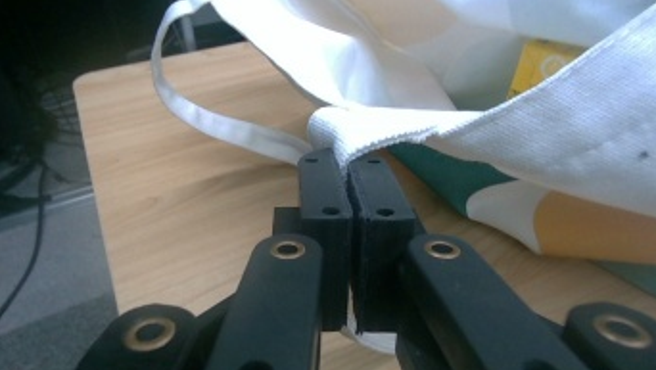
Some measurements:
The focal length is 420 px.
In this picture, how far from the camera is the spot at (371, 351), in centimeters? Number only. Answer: 21.7
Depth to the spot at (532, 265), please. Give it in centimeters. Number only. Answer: 26.5
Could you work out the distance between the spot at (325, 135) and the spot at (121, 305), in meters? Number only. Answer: 0.173
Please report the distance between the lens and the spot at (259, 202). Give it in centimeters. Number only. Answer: 30.2
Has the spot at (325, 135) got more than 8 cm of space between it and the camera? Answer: yes
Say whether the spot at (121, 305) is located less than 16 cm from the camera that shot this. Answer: no
